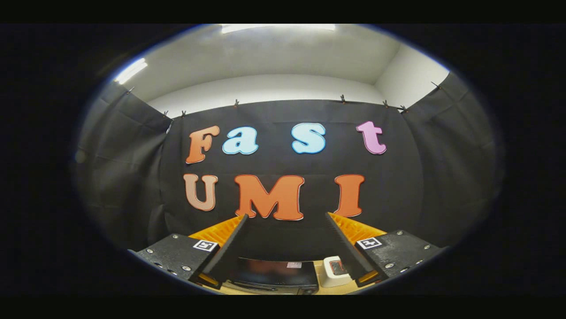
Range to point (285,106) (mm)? approximately 946mm
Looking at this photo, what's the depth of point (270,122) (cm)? approximately 90.7cm
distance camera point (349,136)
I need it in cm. approximately 83.7cm
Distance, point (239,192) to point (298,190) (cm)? approximately 33.1cm
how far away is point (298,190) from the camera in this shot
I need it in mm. approximately 752mm
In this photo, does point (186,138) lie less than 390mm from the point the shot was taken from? no
